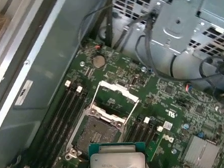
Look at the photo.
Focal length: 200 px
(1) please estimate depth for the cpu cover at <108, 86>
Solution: 32.8 centimetres.
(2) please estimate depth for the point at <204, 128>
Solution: 32.2 centimetres.
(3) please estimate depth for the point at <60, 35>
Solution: 24.3 centimetres.
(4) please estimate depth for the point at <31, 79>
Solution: 22.0 centimetres.
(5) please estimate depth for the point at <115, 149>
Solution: 15.9 centimetres.
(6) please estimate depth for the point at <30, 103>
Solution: 24.6 centimetres.
